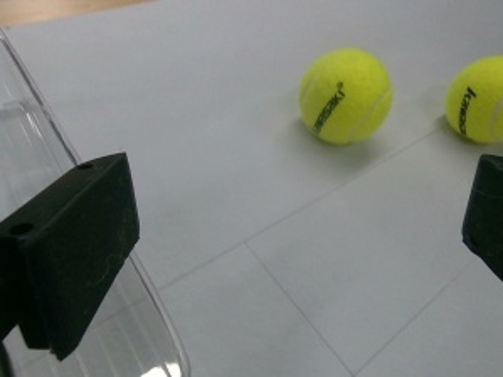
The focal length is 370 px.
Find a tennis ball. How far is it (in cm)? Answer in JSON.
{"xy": [345, 88], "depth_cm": 23.3}
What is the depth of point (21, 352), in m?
0.160
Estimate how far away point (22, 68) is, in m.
0.287
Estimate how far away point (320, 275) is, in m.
0.207
